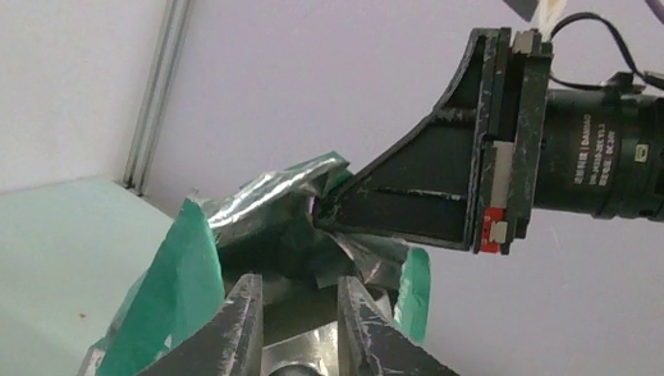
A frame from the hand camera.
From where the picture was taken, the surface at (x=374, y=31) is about 31.1 inches away.
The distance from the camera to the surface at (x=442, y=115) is 10.3 inches.
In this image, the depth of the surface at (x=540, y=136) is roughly 9.3 inches.
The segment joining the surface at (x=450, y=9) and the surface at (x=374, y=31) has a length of 4.3 inches.
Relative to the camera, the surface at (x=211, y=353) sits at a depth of 3.4 inches.
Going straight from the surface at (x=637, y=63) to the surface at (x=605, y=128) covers 20.1 inches.
